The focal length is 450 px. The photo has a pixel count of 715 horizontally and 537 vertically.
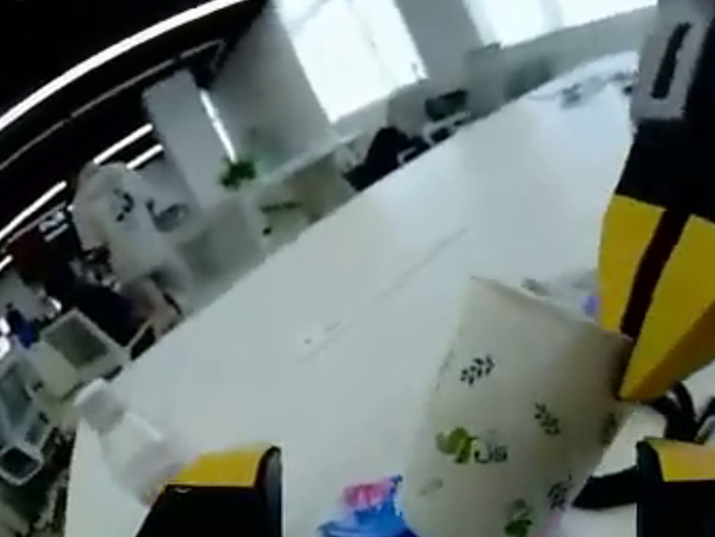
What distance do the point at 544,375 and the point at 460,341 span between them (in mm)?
28

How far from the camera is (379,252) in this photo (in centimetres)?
75.8

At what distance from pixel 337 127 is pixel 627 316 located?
4.805 m

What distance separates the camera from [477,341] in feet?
0.371

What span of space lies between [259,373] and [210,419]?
9.4 cm

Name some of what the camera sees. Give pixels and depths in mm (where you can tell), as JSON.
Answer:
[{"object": "small water bottle", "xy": [127, 447]}, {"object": "white table", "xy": [419, 267], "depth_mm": 628}, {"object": "white paper cup", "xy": [496, 426], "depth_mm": 104}, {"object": "black cable", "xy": [686, 415]}]

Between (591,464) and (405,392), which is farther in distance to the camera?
(405,392)

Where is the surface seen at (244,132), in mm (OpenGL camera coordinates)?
(-1704, 1944, -6219)

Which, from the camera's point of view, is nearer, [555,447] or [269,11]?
[555,447]

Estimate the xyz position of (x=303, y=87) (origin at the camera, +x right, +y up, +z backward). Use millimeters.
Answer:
(-659, 1988, -4717)

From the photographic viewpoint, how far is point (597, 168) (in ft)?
2.015

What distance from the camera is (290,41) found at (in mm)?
4449

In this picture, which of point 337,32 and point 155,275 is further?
point 337,32

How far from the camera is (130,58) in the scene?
422.7 cm

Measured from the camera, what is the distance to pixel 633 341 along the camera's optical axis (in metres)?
0.090

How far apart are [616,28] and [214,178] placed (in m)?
4.890

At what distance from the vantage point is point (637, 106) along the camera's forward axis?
10.1 centimetres

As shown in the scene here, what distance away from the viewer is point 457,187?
0.874m
